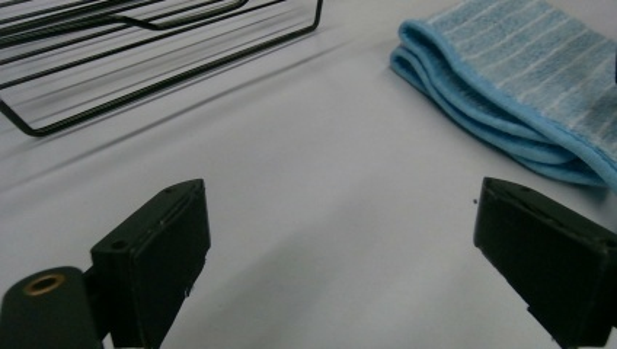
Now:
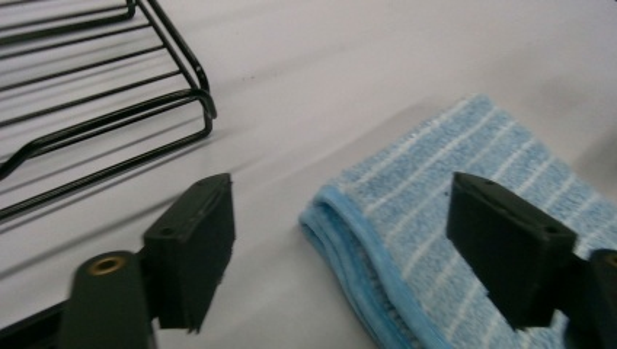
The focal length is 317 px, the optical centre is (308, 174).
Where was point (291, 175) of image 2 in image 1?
[377, 48]
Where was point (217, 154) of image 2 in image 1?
[323, 40]
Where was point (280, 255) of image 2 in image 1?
[383, 87]
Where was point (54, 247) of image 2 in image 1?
[238, 86]
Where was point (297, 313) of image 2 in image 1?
[404, 114]
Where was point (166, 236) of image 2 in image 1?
on the gripper
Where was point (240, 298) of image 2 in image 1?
[364, 107]
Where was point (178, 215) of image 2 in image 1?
on the gripper
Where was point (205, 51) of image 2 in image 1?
out of view
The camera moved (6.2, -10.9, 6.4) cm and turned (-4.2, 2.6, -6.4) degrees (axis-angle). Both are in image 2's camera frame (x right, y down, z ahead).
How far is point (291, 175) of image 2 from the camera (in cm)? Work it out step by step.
Match in image 1: (377, 48)
Lens distortion: small
Corrected for the turn = (377, 48) rotated by (4.2, -2.6, 6.4) degrees = (379, 30)
Shift in y = 30 - 175 = -145 px
Pixels from centre = 30 - 174 = -144 px
Depth = (focal length × move down - pixels from centre × move ahead) / shift = (317 × (-10.9) - (-144) × 6.4) / (-145) = (-3455.3 - (-921.6)) / (-145) = -2533.7 / (-145) = 17.5 cm
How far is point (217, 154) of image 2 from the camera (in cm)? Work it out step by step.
Match in image 1: (323, 40)
Lens distortion: small
Corrected for the turn = (323, 40) rotated by (4.2, -2.6, 6.4) degrees = (326, 14)
Shift in y = 14 - 154 = -140 px
Pixels from centre = 14 - 174 = -160 px
Depth = (focal length × move down - pixels from centre × move ahead) / shift = (317 × (-10.9) - (-160) × 6.4) / (-140) = (-3455.3 - (-1024)) / (-140) = -2431.3 / (-140) = 17.4 cm
